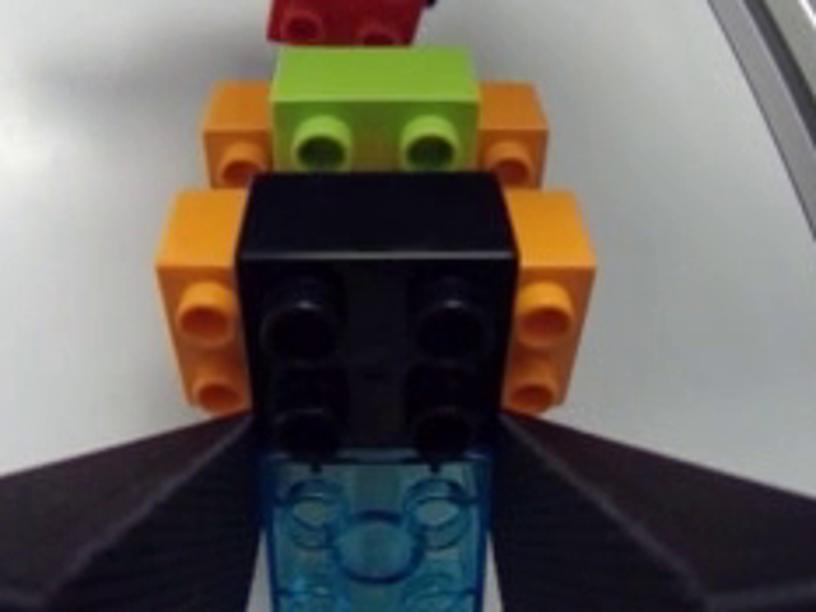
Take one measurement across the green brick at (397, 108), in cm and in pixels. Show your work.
Physical span: about 3.2 cm
Endpoints: (271, 108), (481, 108)
Span in the image = 481 - 271 = 210 px
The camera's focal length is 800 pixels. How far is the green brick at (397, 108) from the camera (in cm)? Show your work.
Distance from the camera = focal length * physical span / span in the image = 800 * 3.2 / 210 = 12.2 cm
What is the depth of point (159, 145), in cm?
17.7
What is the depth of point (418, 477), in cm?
10.1
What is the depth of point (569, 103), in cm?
23.0
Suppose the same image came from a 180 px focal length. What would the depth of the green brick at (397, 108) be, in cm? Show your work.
Distance from the camera = focal length * physical span / span in the image = 180 * 3.2 / 210 = 2.7 cm
